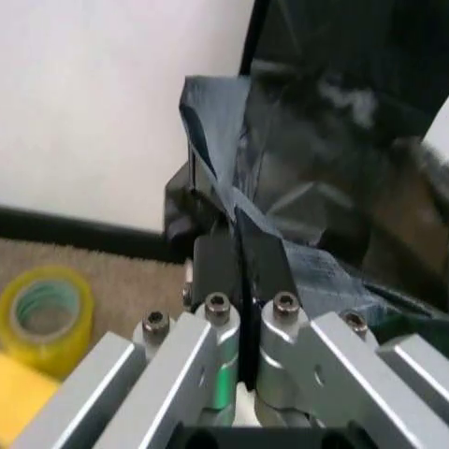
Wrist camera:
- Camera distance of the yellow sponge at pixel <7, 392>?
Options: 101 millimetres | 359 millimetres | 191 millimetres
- 359 millimetres
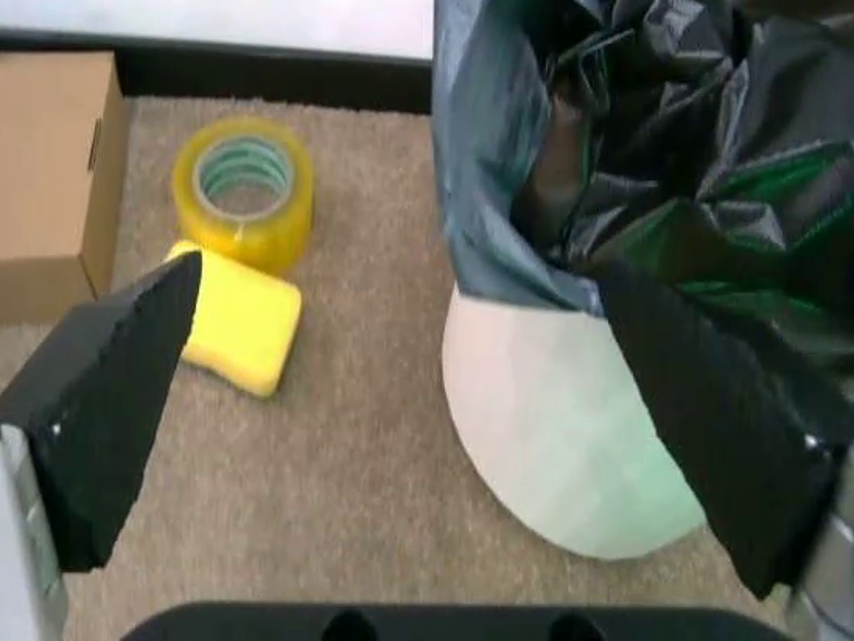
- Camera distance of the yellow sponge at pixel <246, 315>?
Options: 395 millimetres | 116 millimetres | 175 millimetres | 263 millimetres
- 395 millimetres
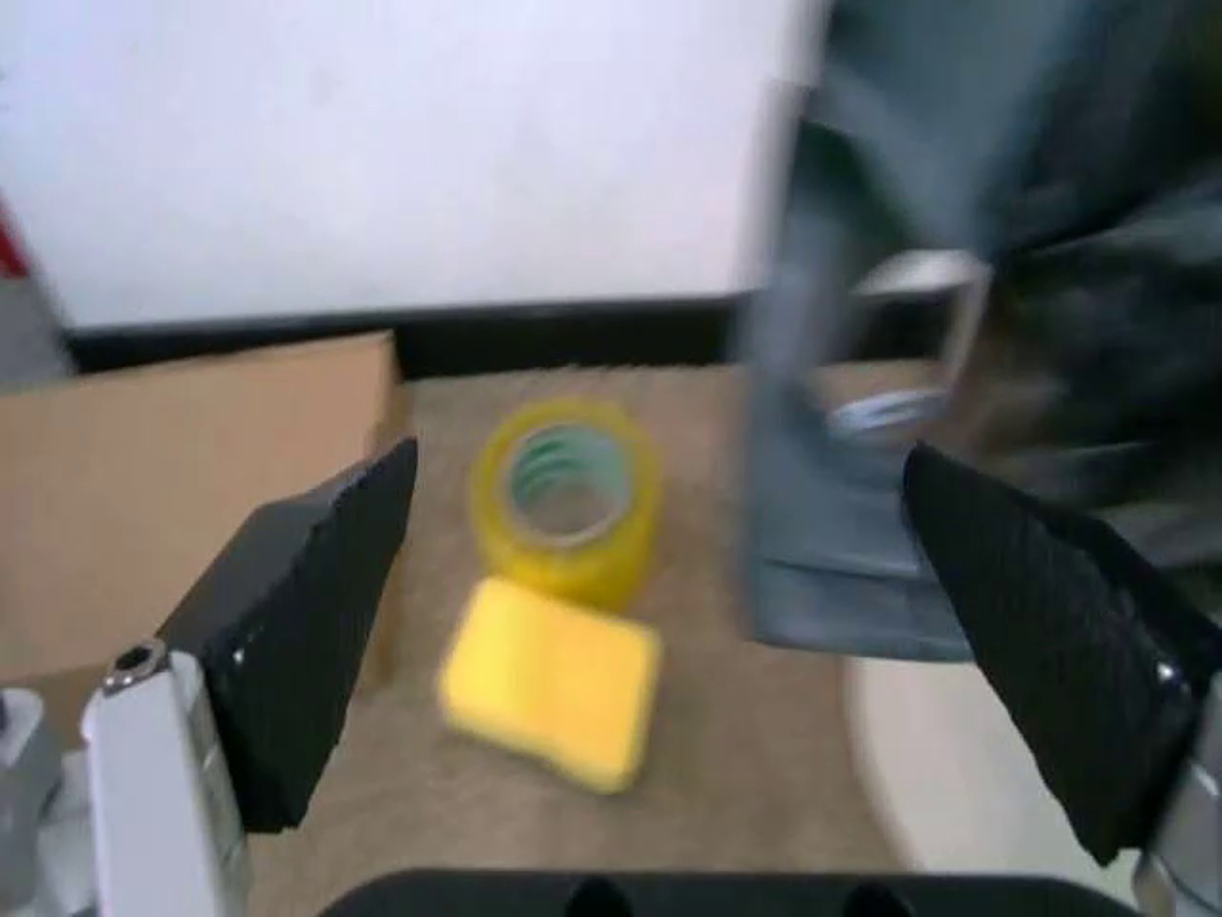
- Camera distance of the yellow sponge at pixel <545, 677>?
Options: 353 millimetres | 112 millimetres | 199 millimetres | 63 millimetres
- 353 millimetres
